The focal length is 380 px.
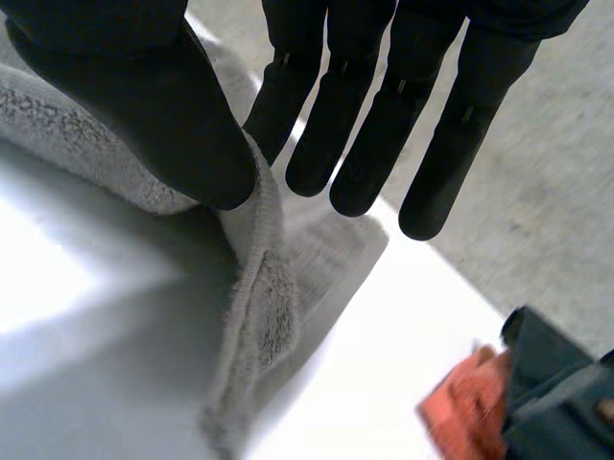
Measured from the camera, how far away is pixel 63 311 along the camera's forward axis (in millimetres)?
149

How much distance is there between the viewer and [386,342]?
283 mm

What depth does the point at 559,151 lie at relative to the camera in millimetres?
524

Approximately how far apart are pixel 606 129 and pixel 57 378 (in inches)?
25.01

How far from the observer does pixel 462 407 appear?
228mm

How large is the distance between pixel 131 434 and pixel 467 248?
1.885 feet

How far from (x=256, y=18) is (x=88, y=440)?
71.7cm

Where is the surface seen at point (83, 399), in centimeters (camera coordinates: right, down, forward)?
(-7.8, 6.1, 13.3)

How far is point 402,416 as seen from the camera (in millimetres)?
229

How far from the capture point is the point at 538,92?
20.54 inches

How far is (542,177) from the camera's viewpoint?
540 mm

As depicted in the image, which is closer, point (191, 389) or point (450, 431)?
point (191, 389)

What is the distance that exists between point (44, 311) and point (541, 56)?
0.622 meters

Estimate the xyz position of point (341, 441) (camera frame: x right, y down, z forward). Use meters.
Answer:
(0.019, 0.108, 0.188)

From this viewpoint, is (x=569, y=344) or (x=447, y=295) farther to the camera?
(x=447, y=295)

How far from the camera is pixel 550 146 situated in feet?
1.734

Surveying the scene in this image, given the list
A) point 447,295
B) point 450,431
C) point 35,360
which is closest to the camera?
point 35,360

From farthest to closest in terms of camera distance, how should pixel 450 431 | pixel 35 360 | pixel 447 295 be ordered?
pixel 447 295 > pixel 450 431 > pixel 35 360

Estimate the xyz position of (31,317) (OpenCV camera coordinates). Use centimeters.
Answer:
(-10.2, 3.4, 14.0)

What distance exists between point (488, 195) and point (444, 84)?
0.180m

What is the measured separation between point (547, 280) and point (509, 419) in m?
0.450

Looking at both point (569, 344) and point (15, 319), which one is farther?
point (569, 344)

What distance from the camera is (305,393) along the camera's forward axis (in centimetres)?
19.9
